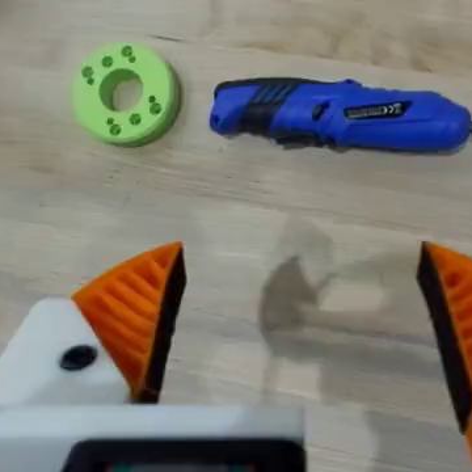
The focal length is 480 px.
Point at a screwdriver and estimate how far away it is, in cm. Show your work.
Position in the image: (338, 114)
Endpoints: (352, 149), (356, 81)
Span in pixels = sqrt((356 - 352)^2 + (149 - 81)^2) = 68 px
Actual span ≈ 5.2 cm
Distance = focal length * actual span / span in pixels = 480 * 5.2 / 68 = 36.7 cm
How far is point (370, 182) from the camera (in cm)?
39.9
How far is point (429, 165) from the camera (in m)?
0.40
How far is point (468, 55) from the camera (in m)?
0.40
